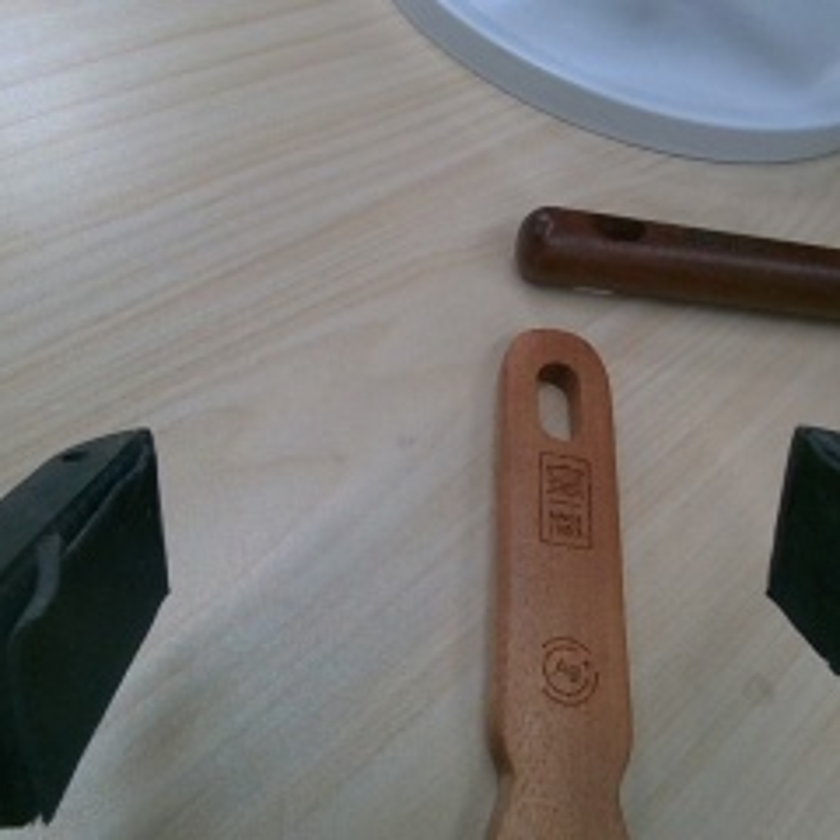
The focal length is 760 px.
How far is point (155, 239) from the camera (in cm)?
17.9
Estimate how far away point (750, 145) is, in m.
0.229
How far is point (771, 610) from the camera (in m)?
0.158
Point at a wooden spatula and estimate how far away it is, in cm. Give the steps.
Position in the image: (561, 579)
Edge pixels: (495, 584), (621, 584)
Span in pixels = 621 - 495 = 126 px
Physical span ≈ 2.4 cm
Distance = focal length · physical span / span in pixels = 760 · 2.4 / 126 = 14.5 cm
